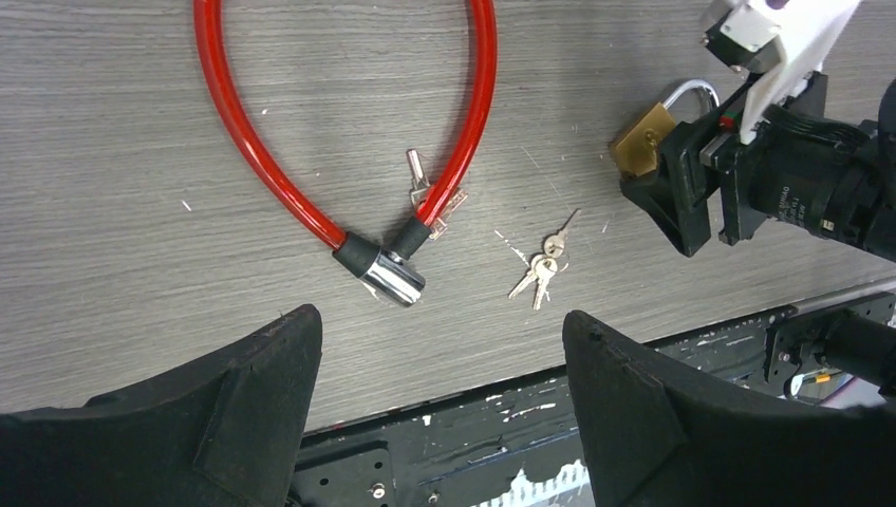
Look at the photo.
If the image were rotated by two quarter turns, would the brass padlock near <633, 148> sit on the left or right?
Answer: left
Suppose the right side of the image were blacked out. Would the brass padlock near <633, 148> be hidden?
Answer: yes
